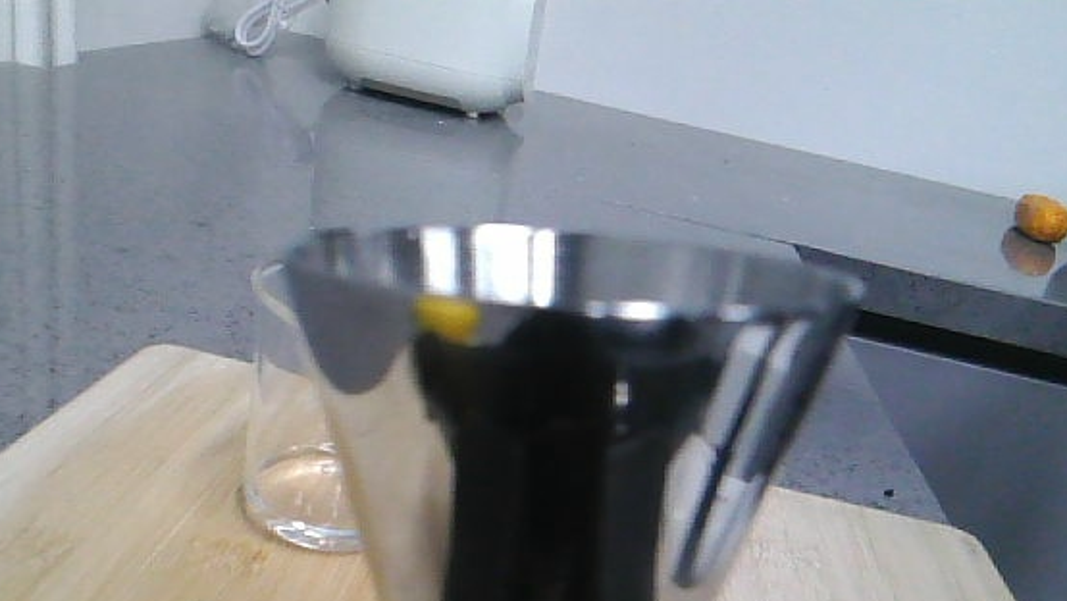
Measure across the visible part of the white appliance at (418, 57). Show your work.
Physical size ≈ 21.0 cm
Edge pixels: (328, 57), (534, 57)
Apparent size = 534 − 328 = 206 px
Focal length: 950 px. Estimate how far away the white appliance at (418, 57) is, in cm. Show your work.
Depth = focal length × physical size / apparent size = 950 × 21.0 / 206 = 96.8 cm
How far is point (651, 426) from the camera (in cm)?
6.3
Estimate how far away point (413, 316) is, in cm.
6.2
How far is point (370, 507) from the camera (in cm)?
7.5
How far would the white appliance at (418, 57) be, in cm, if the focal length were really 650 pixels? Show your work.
Depth = focal length × physical size / apparent size = 650 × 21.0 / 206 = 66.3 cm
